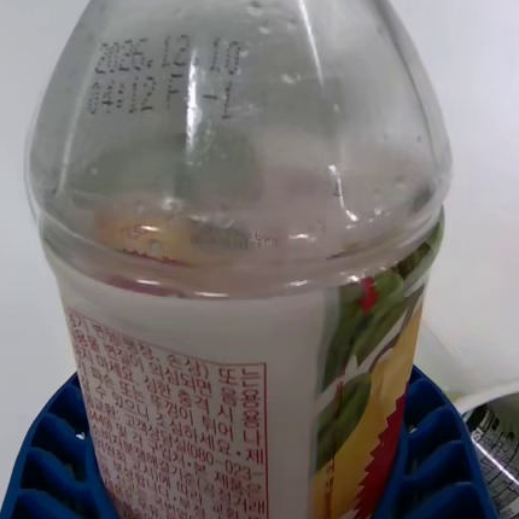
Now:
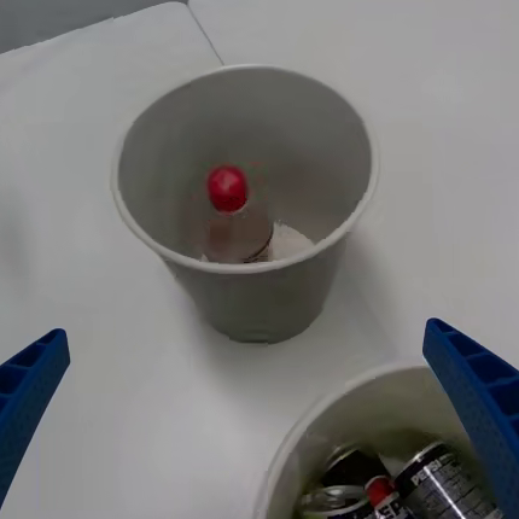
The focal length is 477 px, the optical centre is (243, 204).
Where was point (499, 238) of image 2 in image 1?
[478, 132]
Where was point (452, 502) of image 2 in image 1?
[500, 467]
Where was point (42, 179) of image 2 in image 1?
out of view
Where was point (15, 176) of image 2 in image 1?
out of view
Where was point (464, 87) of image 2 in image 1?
out of view
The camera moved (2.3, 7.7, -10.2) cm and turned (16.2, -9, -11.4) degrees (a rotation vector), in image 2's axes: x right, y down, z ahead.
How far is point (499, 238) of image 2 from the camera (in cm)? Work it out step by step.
Match in image 1: (478, 132)
Lens distortion: small
Without the rotation = (478, 132) rotated by (-16.2, 9, 11.4) degrees = (580, 328)
Disparity in y = 328 - 238 = 90 px
Pixels from centre = 328 - 204 = 124 px
Depth = (focal length * move down - pixels from centre * move ahead) / disparity = (477 * 7.7 - 124 * (-10.2)) / 90 = (3672.9 - (-1264.8)) / 90 = 4937.7 / 90 = 54.9 cm
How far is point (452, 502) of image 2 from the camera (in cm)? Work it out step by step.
Match in image 1: (500, 467)
Lens distortion: too large to triangulate
Depth ≈ 31.6 cm
